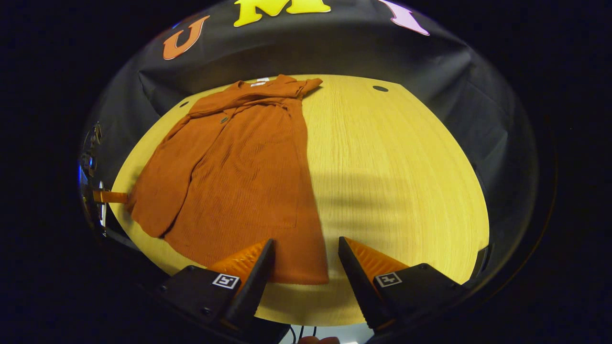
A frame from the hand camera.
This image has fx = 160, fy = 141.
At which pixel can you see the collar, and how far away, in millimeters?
(241, 85), 432 millimeters

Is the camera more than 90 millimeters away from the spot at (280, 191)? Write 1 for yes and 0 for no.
1

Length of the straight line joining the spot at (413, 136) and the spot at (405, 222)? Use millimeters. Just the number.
202

